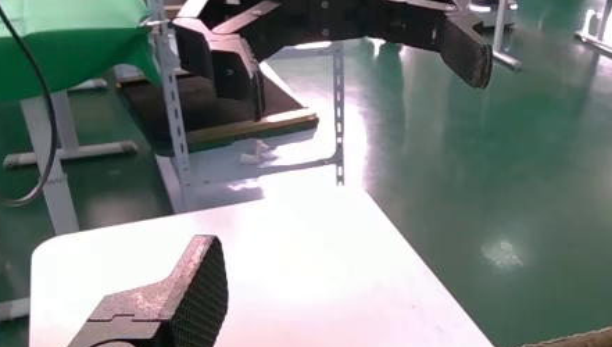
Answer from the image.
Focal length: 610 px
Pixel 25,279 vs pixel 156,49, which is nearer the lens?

Pixel 156,49

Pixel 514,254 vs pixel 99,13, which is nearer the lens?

Pixel 99,13

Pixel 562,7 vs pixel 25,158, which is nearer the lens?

Pixel 25,158

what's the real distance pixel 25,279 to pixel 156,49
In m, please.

About 0.97 meters

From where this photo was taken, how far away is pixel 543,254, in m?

About 2.12 meters

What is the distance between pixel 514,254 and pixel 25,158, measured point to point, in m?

About 2.05 meters

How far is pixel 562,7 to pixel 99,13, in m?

About 4.63 meters

